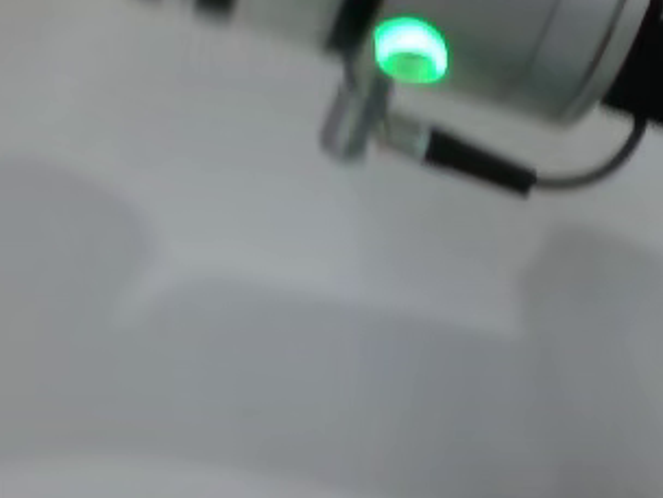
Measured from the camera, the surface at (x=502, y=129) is 17 in away.
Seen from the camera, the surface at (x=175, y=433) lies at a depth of 14 in.
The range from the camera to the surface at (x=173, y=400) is 14 in.
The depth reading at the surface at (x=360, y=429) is 14 in.
